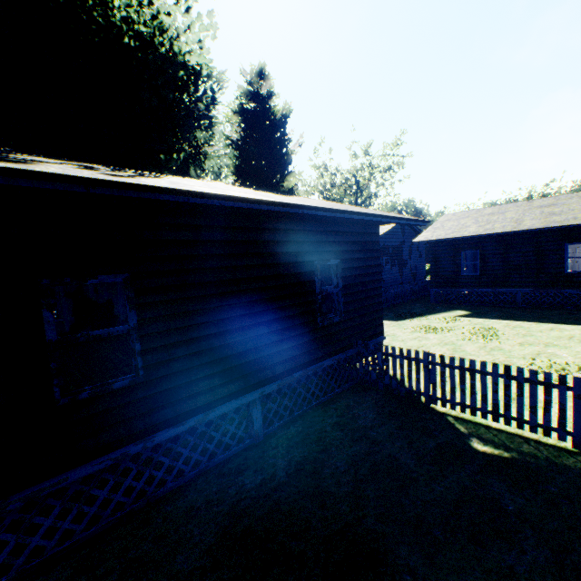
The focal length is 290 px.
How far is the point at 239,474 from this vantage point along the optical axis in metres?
4.99

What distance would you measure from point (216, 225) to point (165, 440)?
3.68 meters

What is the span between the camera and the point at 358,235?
26.9 feet

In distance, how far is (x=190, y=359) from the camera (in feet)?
15.9

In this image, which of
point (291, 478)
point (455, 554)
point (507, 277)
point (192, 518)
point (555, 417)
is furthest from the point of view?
point (507, 277)

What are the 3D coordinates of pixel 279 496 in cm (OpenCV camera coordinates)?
(-17, 315, 445)

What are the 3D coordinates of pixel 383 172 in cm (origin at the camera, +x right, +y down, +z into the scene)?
(1423, -1812, 4444)

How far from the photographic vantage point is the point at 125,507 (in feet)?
14.1

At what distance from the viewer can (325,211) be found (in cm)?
526

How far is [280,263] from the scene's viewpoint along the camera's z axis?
6.20 meters

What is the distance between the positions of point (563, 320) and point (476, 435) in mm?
12129

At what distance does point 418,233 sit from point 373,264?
2086cm

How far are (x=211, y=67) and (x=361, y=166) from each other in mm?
31372

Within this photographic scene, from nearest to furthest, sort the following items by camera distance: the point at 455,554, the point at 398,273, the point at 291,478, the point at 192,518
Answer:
the point at 455,554, the point at 192,518, the point at 291,478, the point at 398,273

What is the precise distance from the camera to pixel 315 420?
6.50 metres

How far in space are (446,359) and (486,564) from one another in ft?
23.1

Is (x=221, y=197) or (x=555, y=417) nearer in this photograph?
(x=221, y=197)

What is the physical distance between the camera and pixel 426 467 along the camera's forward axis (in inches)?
189

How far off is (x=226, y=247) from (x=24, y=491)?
4.18 metres

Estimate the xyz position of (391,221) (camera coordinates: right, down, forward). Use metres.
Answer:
(2.44, -1.68, 7.01)

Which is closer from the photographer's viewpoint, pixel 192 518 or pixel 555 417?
pixel 192 518

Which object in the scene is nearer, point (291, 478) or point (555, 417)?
point (291, 478)

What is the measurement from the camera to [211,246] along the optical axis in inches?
201
